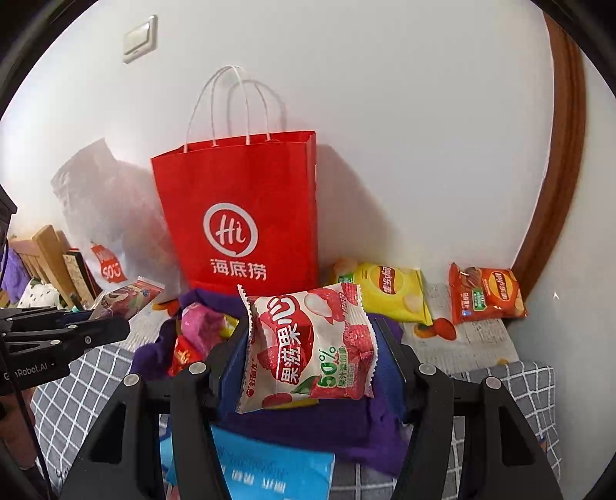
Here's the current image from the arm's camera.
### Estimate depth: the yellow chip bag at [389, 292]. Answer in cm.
approx. 37.2 centimetres

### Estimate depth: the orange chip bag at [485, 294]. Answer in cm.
approx. 35.7 centimetres

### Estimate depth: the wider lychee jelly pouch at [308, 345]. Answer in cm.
approx. 9.6 centimetres

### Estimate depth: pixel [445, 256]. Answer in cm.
approx. 41.6 centimetres

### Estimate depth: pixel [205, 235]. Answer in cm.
approx. 31.8 centimetres

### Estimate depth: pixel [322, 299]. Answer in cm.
approx. 11.3 centimetres

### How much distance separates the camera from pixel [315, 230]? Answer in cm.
approx. 34.2 centimetres

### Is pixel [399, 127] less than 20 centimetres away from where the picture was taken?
no

